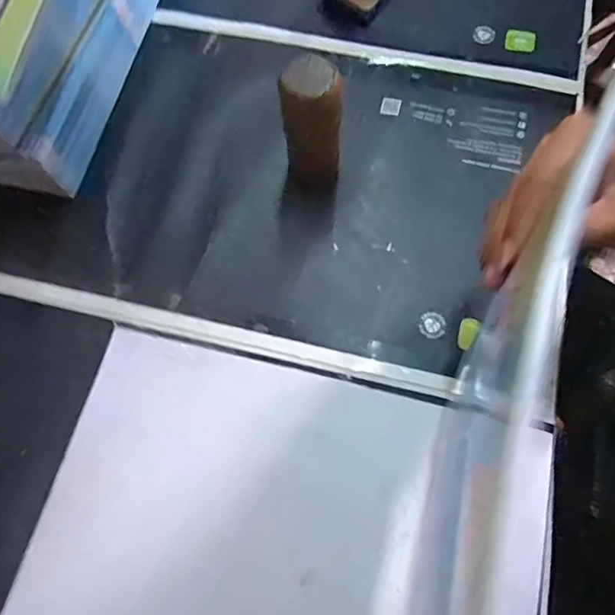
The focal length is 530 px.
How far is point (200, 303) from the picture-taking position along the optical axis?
41.3 cm

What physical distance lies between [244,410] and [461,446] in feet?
0.513

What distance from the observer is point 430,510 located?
0.358 meters

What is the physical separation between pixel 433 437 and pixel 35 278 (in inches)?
12.83

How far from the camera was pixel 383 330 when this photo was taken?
399 millimetres

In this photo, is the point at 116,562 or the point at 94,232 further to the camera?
the point at 94,232

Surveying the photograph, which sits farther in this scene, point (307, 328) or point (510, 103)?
point (510, 103)

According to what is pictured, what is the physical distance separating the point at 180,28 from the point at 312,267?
0.918ft

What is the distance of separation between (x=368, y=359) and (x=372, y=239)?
9.7 cm

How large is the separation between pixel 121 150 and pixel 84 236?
83 mm

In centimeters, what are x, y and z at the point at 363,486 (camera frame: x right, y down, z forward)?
(3.9, 12.3, 37.0)

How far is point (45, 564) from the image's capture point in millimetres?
376

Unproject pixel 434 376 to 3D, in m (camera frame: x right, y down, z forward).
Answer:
(0.092, 0.050, 0.385)

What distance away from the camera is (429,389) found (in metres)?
0.383

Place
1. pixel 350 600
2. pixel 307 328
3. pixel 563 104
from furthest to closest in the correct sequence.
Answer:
pixel 563 104, pixel 307 328, pixel 350 600

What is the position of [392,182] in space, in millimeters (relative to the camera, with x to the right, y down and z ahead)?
(70, -104, 436)

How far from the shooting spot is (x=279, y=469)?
1.259ft

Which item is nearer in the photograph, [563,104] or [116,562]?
[116,562]

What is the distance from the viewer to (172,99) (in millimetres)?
463

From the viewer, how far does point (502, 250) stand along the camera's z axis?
0.267 m

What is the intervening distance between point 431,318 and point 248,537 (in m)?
0.202

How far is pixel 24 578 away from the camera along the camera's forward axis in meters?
0.376

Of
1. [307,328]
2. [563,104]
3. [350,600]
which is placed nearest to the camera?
[350,600]
